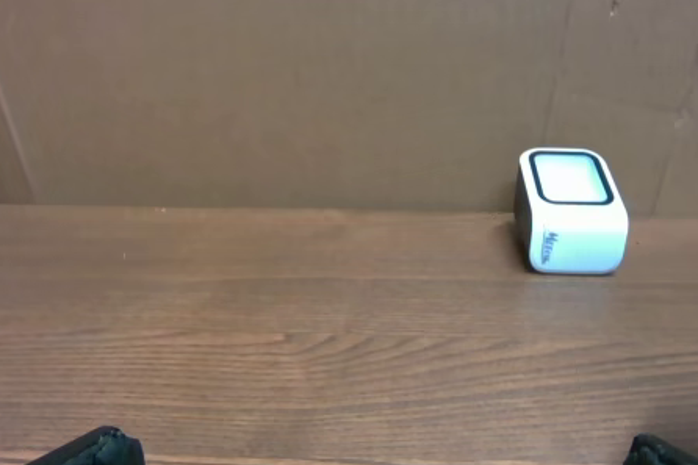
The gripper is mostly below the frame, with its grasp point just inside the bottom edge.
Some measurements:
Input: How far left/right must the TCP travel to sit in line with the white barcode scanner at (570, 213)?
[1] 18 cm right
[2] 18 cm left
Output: 1
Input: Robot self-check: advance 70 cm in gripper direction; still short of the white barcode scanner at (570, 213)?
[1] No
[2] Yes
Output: 1
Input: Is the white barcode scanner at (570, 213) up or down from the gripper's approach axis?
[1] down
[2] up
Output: 1
